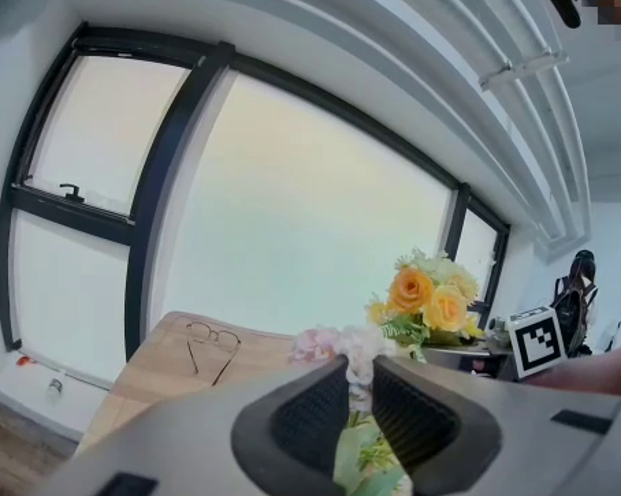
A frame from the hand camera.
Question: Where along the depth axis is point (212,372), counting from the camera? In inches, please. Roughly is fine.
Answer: 15 inches

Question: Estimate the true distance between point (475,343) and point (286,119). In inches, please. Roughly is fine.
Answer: 44 inches

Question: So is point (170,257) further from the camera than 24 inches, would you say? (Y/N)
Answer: Y

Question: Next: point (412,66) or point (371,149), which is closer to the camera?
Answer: point (412,66)

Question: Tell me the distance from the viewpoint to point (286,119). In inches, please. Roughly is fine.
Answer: 37 inches

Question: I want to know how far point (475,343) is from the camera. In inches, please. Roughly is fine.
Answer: 8 inches

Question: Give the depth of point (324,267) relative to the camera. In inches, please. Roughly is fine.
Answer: 42 inches

